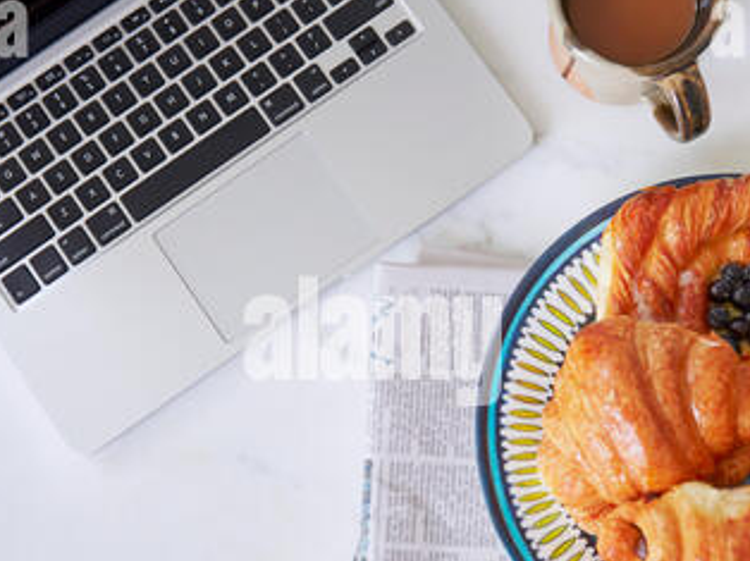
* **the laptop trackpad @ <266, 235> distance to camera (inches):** 30
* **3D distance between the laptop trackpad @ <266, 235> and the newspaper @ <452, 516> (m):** 0.19
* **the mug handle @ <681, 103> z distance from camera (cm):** 71
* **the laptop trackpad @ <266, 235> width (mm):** 104
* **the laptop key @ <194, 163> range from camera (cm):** 77
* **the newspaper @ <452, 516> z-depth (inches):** 31
